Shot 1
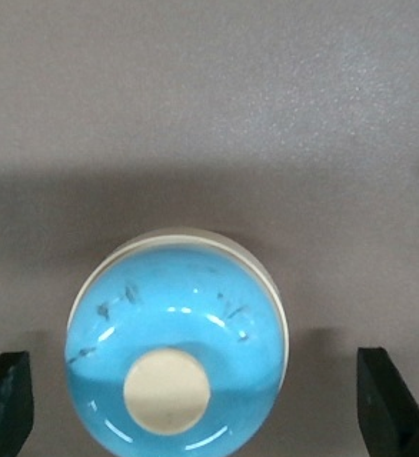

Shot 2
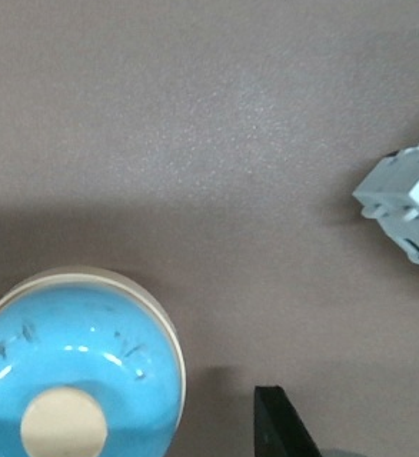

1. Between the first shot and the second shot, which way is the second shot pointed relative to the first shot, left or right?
right
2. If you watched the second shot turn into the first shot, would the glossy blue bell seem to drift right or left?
right
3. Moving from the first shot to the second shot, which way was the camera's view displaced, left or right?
right
